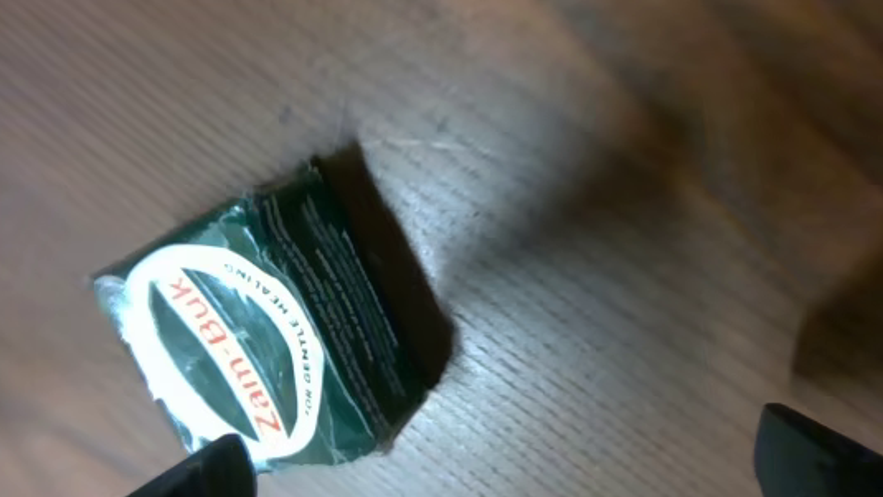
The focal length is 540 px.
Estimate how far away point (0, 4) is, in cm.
13.5
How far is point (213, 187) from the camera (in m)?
0.13
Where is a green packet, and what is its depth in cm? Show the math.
Position in the image: (243, 304)
Opposite edges: (201, 216), (325, 463)
Span in the image = sqrt((325 - 201)^2 + (463 - 216)^2) = 276 px
True span: about 6.0 cm
Depth = focal length * true span / span in the image = 540 * 6.0 / 276 = 11.7 cm
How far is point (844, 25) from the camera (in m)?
0.08
